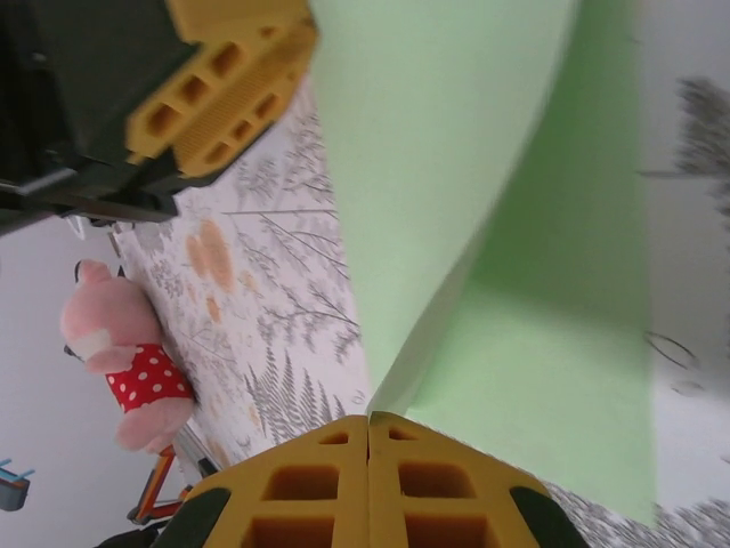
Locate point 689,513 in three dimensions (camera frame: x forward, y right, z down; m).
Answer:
(0.094, 0.068, 0.051)

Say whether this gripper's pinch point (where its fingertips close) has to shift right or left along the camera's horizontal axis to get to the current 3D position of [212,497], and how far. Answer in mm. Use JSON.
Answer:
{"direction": "left", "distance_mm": 22}

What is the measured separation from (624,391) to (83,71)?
0.464 feet

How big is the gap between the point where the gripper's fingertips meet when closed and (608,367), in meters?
0.055

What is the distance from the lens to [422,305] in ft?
0.461

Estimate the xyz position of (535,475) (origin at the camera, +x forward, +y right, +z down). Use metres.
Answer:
(0.125, 0.047, 0.057)

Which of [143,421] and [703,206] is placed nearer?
[703,206]

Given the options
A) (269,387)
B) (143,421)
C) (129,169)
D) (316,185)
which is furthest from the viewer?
(143,421)

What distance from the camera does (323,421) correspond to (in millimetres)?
228

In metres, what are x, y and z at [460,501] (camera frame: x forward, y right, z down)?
(0.061, 0.013, 0.031)

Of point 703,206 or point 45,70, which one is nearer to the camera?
point 703,206

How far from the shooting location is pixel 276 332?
0.239 m

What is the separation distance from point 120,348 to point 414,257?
0.400 metres

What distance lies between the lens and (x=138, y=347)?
0.451m

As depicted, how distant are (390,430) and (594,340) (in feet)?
0.167

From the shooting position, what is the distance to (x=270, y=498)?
0.220ft

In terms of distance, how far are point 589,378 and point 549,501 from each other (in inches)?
2.00

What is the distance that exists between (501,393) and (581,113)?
7.6cm

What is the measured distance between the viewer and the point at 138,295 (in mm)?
483

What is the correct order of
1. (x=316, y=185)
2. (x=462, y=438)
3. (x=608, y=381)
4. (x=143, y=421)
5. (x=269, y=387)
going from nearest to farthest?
(x=608, y=381), (x=462, y=438), (x=316, y=185), (x=269, y=387), (x=143, y=421)

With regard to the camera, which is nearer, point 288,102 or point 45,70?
point 45,70

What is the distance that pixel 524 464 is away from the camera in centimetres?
12.7

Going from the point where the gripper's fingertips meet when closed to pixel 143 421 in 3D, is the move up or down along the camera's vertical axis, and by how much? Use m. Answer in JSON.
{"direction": "down", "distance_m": 0.103}

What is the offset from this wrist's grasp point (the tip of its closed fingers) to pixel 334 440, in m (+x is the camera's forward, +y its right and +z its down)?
(-0.012, -0.006, -0.004)

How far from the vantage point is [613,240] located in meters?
0.089

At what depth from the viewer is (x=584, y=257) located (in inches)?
3.74

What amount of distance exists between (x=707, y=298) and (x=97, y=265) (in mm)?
524
